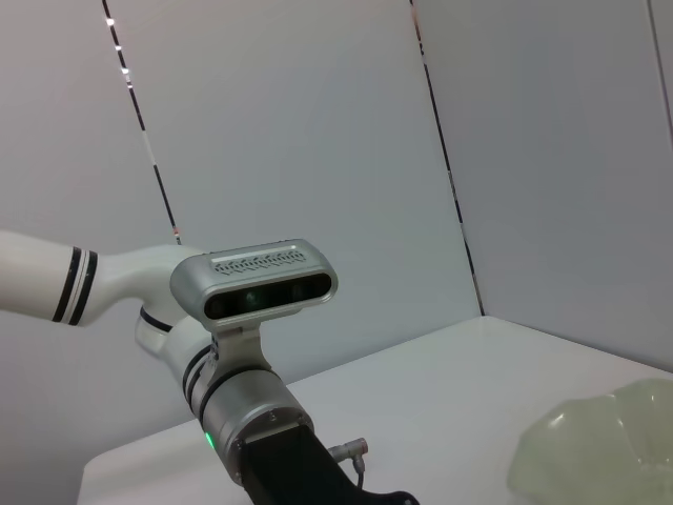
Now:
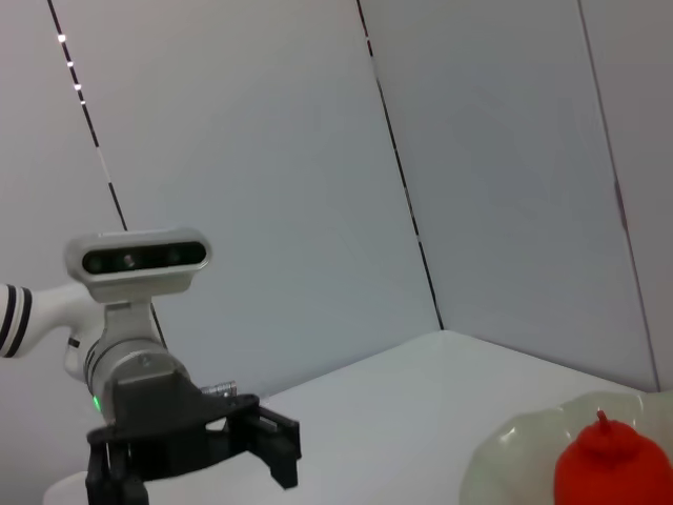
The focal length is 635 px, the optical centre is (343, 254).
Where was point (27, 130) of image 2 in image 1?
[76, 113]
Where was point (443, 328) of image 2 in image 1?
[484, 314]
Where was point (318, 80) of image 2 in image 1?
[360, 63]
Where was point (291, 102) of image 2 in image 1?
[334, 85]
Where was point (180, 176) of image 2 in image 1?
[223, 159]
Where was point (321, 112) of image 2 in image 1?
[363, 95]
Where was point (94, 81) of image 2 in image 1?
[140, 64]
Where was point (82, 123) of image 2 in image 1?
[129, 106]
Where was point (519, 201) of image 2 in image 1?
[568, 184]
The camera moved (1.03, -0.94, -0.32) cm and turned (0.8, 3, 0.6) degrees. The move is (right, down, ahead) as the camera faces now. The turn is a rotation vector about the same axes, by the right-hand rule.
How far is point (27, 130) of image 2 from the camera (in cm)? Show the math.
Match in image 1: (76, 113)
Lens distortion: small
Without the rotation = (76, 113) rotated by (-0.8, -3, -0.6) degrees = (35, 122)
Shift in x = 35 − 27 = 8 px, too small to triangulate
Estimated depth ≈ 81.9 cm
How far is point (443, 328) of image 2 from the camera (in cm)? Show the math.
Match in image 1: (484, 314)
Lens distortion: small
Without the rotation = (484, 314) rotated by (-0.8, -3, -0.6) degrees = (450, 321)
Shift in x = 450 − 443 = 7 px, too small to triangulate
Estimated depth ≈ 101.6 cm
